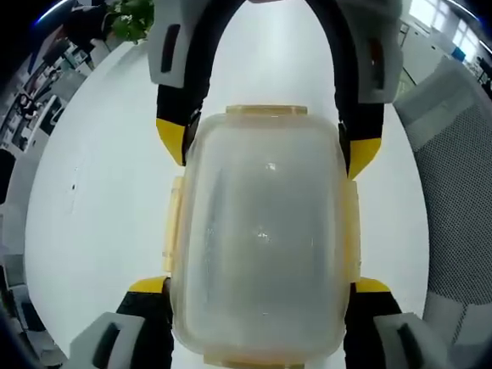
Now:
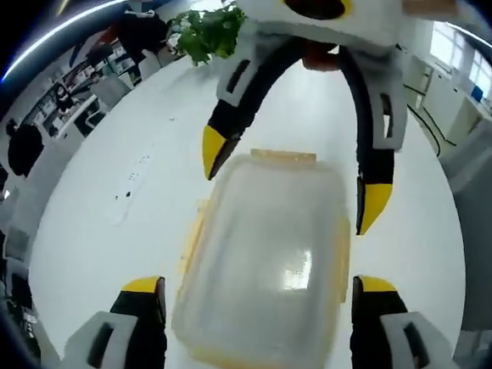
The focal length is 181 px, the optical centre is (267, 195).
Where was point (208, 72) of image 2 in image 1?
[146, 48]
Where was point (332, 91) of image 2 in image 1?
[261, 40]
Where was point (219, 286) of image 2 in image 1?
[131, 255]
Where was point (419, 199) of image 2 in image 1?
hidden
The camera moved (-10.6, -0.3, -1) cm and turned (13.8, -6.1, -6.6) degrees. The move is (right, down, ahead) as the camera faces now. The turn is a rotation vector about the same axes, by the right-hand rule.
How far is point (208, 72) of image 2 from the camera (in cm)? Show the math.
Same point in image 1: (146, 48)
Lens distortion: too large to triangulate
Depth by eye ~ 52.4 cm
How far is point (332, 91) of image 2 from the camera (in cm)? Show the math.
Same point in image 1: (261, 40)
Lens distortion: too large to triangulate
Depth by eye ~ 37.3 cm
